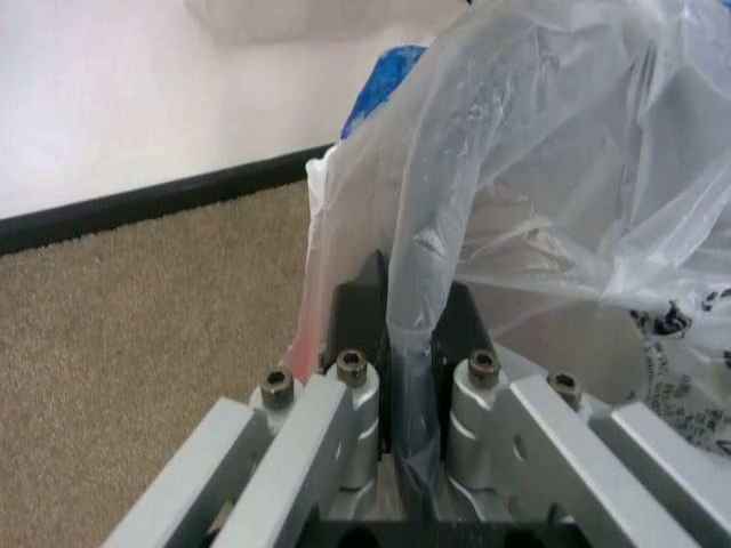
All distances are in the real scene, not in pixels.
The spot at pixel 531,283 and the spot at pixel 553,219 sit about 22 mm from each other.
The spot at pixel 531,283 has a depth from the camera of 161 mm.
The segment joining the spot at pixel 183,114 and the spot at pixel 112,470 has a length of 310 mm.
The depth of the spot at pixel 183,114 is 398 mm.
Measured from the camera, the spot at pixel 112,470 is 416 mm away.
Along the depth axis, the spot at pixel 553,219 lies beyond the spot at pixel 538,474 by 84 mm.
